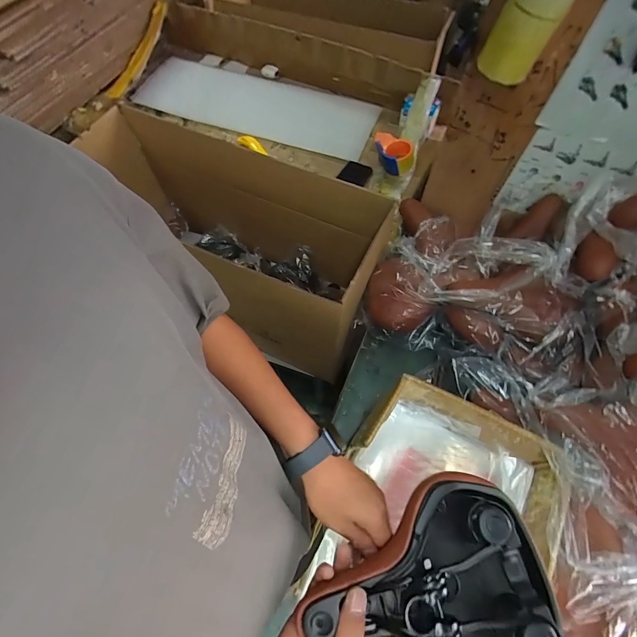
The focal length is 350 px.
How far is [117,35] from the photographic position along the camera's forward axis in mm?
1155

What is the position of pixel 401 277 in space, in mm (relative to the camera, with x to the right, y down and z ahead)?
(191, -95, 803)

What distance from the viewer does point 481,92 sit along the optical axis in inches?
25.22

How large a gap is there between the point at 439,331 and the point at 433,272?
6.57 inches

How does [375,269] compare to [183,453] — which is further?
[375,269]

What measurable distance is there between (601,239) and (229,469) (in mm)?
724

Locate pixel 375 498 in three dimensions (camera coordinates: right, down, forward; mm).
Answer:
(64, 203, 393)

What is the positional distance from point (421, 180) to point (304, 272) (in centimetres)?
41.6

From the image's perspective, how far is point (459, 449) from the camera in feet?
2.191

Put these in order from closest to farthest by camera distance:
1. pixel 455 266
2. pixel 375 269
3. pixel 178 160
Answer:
pixel 455 266 < pixel 375 269 < pixel 178 160

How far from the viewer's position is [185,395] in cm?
24.2

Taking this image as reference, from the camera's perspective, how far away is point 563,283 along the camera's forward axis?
600 millimetres

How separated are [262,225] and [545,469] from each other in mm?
904

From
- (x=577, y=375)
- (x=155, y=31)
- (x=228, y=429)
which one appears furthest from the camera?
(x=155, y=31)

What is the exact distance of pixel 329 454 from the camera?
0.396 metres

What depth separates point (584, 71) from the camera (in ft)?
1.854

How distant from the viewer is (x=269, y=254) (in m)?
1.159

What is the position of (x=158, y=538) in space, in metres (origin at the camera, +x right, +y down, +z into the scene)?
(-0.092, 0.126, 0.200)

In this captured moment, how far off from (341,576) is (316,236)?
31.95 inches

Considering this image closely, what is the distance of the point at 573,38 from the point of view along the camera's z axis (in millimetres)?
537

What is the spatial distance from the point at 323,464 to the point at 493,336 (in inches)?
19.44

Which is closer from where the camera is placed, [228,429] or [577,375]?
[228,429]

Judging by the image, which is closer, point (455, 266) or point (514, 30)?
point (514, 30)
